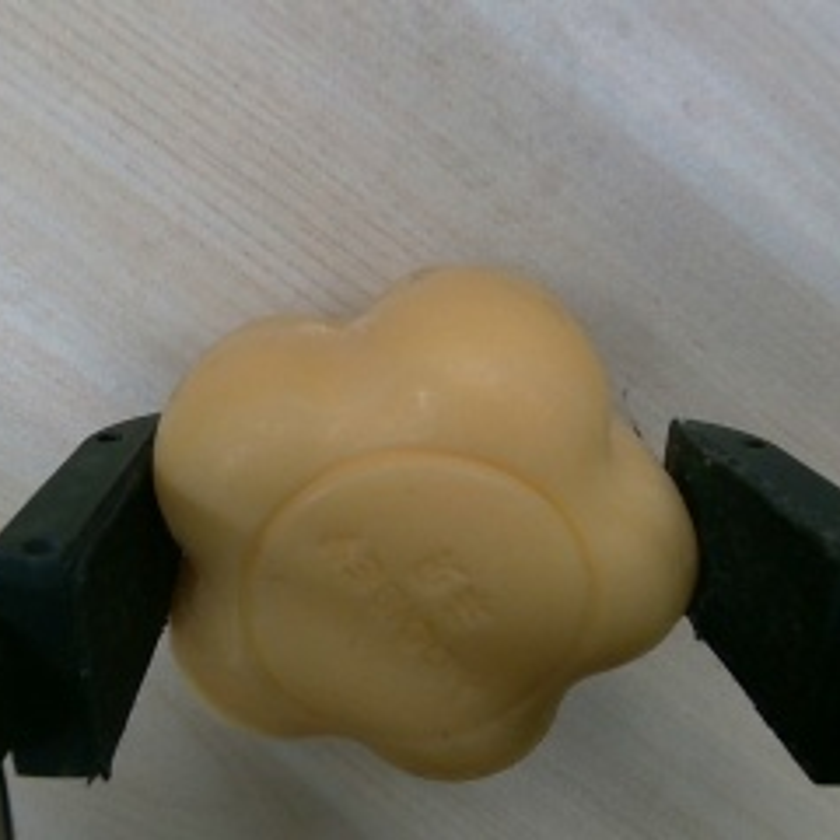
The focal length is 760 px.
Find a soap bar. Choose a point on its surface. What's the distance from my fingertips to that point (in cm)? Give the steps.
Where the fingertips would meet: pixel (411, 478), depth ≈ 11.2 cm
Soap bar: pixel (428, 516), depth ≈ 7.3 cm
Forward = object depth - fingertip depth = 7.3 - 11.2 = -3.9 cm
Right of the fingertips ≈ -0.2 cm
Down from the fingertips ≈ 0.1 cm
Total distance = sqrt(forward^2 + right^2 + down^2) = sqrt((-3.9)^2 + (-0.2)^2 + 0.1^2) = 3.9 cm
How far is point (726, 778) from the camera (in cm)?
13.4
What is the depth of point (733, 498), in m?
0.082
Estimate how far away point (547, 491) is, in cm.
7.3
